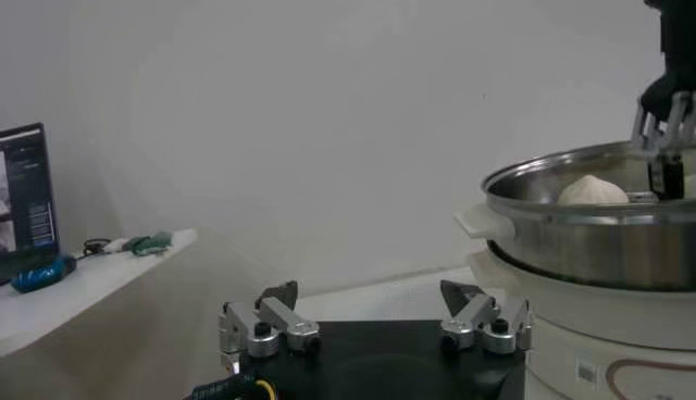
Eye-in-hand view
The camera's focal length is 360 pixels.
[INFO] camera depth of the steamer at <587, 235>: 11.6 in
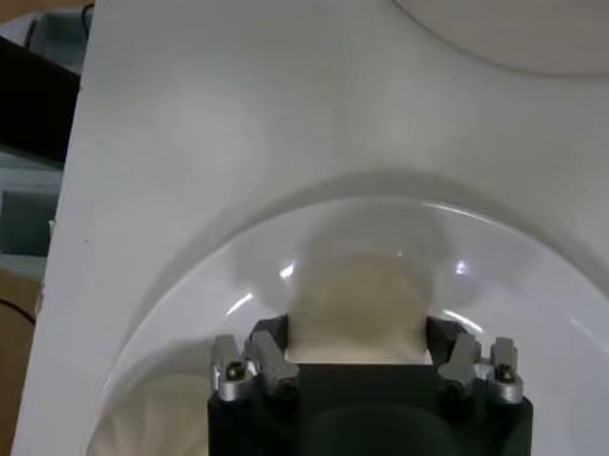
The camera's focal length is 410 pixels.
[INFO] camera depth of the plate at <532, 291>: 8.6 in
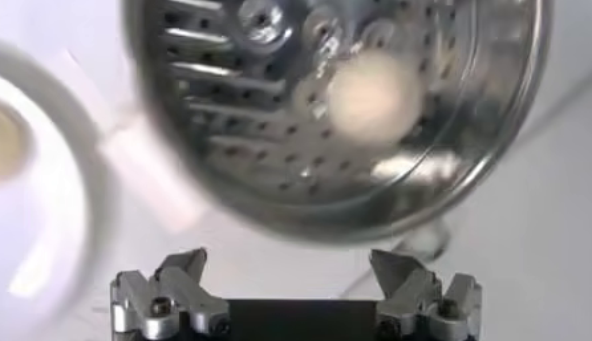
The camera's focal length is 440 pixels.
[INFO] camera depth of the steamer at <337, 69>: 14.0 in
